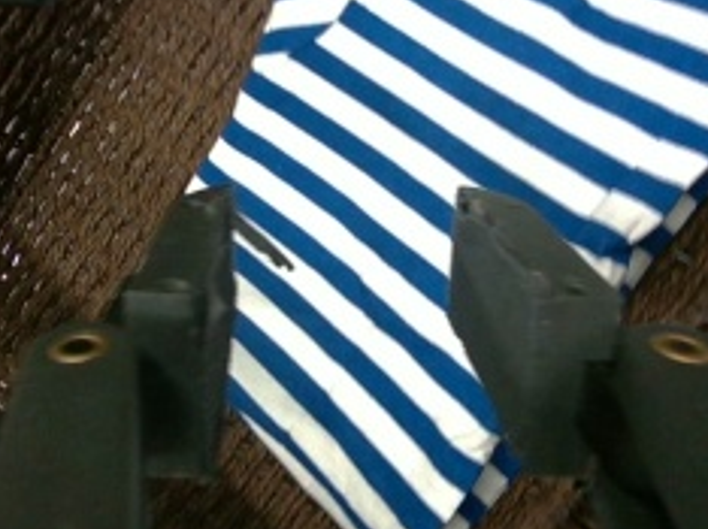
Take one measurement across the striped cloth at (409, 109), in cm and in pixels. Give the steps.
Physical size ≈ 14.0 cm
Endpoints: (270, 15), (643, 268)
Apparent size = √((643 − 270)² + (268 − 15)²) = 451 px
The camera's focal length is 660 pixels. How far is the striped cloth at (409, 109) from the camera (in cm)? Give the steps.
Distance from the camera = focal length × physical size / apparent size = 660 × 14.0 / 451 = 20.5 cm
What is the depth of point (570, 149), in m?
0.18
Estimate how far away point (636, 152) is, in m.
0.17
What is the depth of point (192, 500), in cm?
23.8
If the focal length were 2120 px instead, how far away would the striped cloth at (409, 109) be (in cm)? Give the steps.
Distance from the camera = focal length × physical size / apparent size = 2120 × 14.0 / 451 = 65.8 cm
